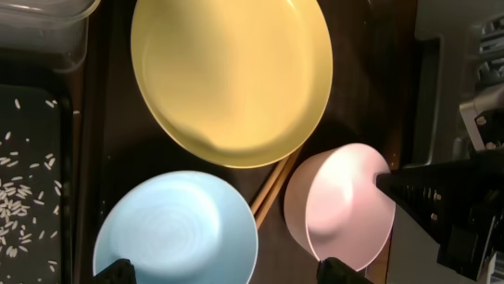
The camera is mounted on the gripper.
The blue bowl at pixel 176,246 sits 16.9 centimeters from the gripper's fingertips.
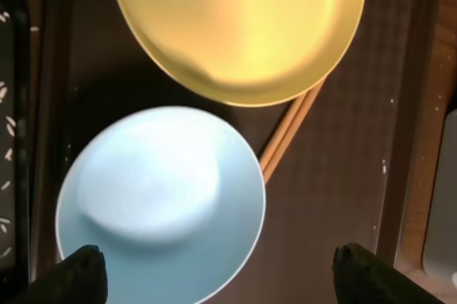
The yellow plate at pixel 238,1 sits 20.4 centimeters from the gripper's fingertips.
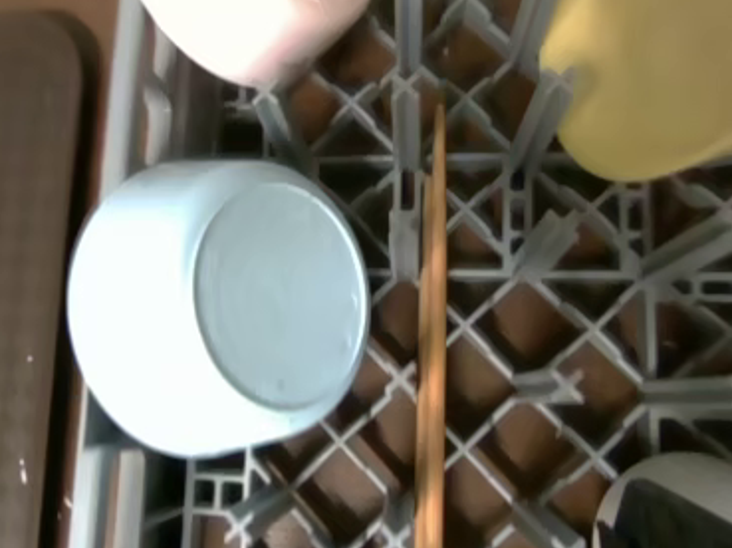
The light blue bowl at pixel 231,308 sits 12.4 centimeters from the gripper's fingertips.
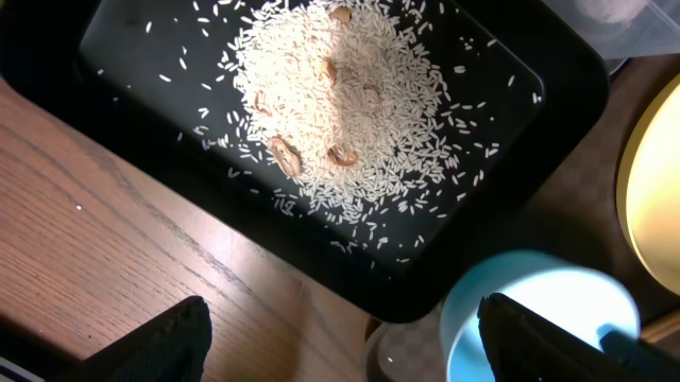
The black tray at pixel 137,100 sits 19.1 centimeters from the gripper's fingertips.
